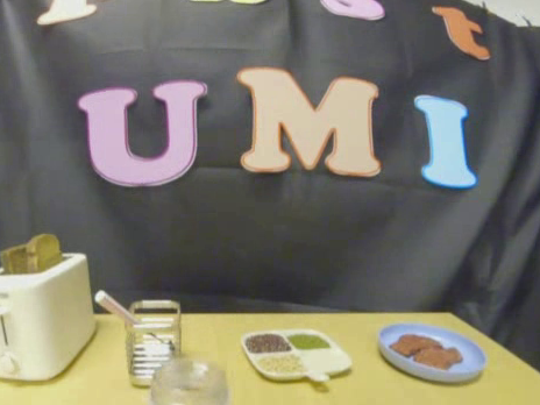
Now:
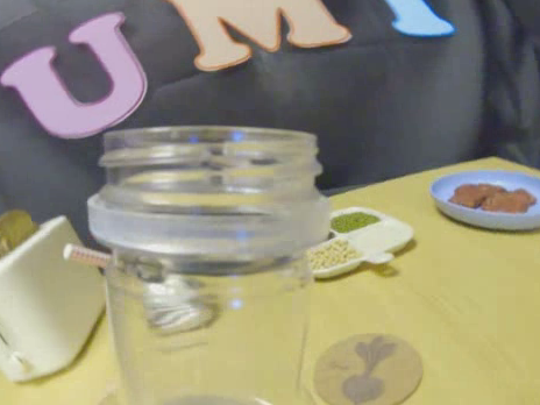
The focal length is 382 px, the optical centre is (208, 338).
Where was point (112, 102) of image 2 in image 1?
[158, 165]
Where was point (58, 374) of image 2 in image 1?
[37, 383]
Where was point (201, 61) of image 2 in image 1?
[247, 158]
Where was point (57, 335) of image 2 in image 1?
[51, 353]
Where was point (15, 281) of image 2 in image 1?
[38, 297]
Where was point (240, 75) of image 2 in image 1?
[270, 180]
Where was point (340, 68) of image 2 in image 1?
[355, 199]
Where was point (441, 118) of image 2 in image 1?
[420, 266]
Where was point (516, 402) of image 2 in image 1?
out of view
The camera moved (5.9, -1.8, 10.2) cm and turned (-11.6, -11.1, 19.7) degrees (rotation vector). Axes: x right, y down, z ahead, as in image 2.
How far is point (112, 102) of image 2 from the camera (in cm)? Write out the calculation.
In image 1: (158, 165)
Lens distortion: too large to triangulate
Depth by eye: about 61.9 cm
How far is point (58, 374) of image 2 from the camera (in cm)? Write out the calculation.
In image 1: (37, 383)
Lens distortion: too large to triangulate
Depth by eye: about 46.2 cm
